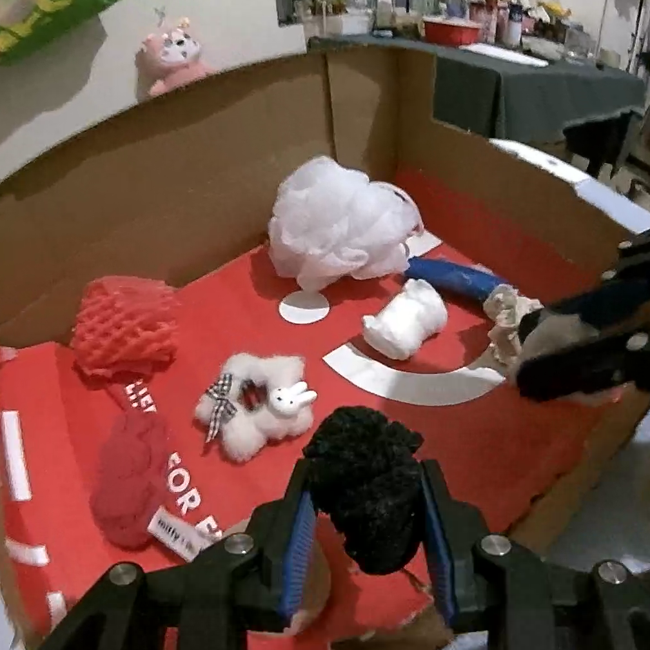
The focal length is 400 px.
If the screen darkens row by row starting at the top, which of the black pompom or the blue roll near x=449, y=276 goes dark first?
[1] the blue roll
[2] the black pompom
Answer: [1] the blue roll
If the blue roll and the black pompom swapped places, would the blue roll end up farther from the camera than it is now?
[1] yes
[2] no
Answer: [2] no
